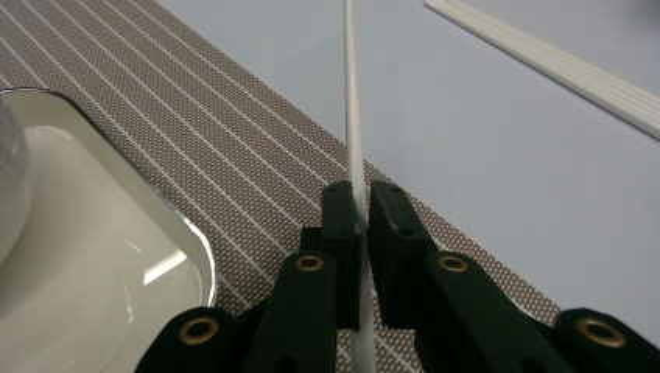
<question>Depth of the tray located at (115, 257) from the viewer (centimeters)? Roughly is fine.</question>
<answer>13 cm</answer>
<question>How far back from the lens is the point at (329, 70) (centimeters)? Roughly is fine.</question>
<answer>21 cm</answer>
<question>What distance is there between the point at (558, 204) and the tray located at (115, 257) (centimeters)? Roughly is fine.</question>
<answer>21 cm</answer>
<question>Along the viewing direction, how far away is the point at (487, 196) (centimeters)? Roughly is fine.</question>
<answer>17 cm</answer>
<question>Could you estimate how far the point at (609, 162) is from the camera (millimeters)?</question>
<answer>192 mm</answer>
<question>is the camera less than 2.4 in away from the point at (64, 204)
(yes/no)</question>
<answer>no</answer>
